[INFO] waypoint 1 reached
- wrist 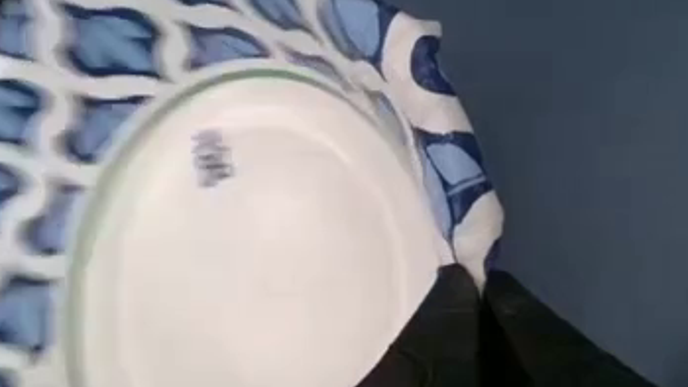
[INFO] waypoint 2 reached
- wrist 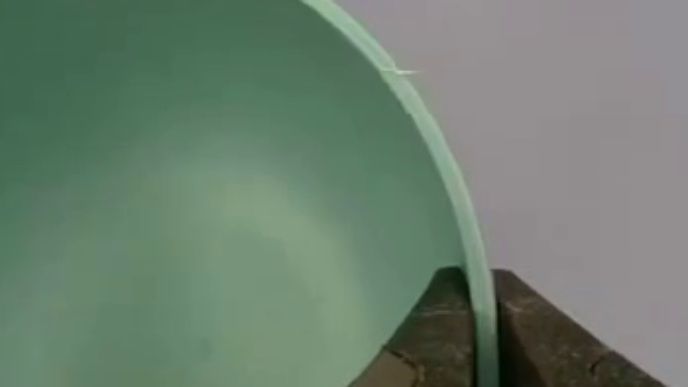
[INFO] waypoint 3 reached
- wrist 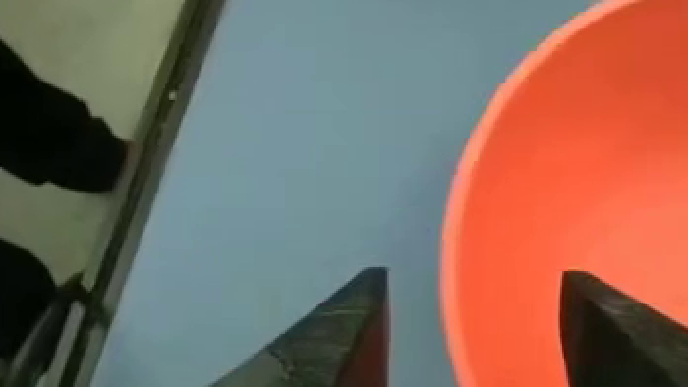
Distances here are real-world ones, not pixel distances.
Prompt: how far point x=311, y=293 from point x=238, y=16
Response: 13cm

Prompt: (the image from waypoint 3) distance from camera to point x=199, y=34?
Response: 29cm

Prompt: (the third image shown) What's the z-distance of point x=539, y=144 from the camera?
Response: 17cm

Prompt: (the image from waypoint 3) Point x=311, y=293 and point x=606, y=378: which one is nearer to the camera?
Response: point x=606, y=378

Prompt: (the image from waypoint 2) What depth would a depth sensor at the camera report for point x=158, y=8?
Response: 12cm

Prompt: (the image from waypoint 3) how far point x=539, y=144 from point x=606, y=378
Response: 10cm

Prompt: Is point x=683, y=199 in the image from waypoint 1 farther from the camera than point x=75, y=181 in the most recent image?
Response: no

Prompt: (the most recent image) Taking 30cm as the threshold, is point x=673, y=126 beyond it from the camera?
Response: no

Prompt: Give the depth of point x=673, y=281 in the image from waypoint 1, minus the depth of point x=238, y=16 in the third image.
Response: -15cm

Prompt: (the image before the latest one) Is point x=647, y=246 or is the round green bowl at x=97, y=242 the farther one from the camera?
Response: point x=647, y=246

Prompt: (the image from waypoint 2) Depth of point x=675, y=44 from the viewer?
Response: 22cm

